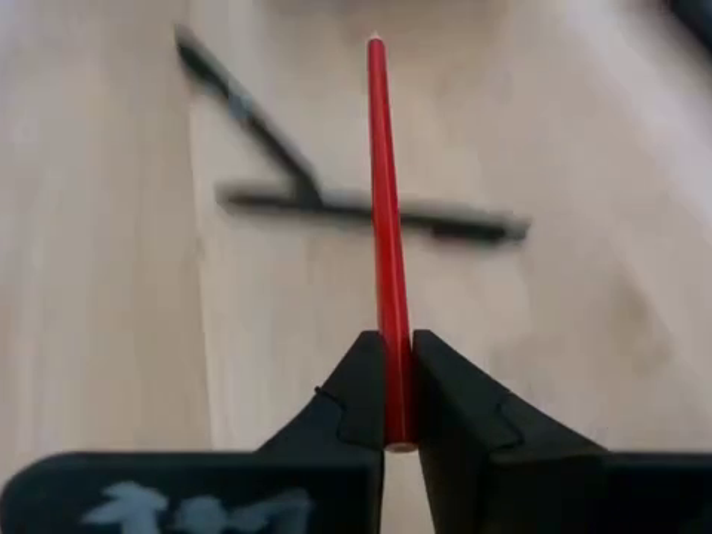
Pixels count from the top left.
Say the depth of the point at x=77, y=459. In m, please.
Maybe 0.03 m.
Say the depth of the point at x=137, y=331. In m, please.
Maybe 0.19 m.
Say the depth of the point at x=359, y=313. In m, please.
Maybe 0.20 m.
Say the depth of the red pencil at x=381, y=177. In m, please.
Maybe 0.14 m.
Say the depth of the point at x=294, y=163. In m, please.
Maybe 0.24 m.
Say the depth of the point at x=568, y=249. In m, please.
Maybe 0.22 m.
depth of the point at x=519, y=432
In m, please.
0.06 m or so.
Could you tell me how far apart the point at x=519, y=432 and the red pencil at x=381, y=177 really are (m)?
Close to 0.09 m.
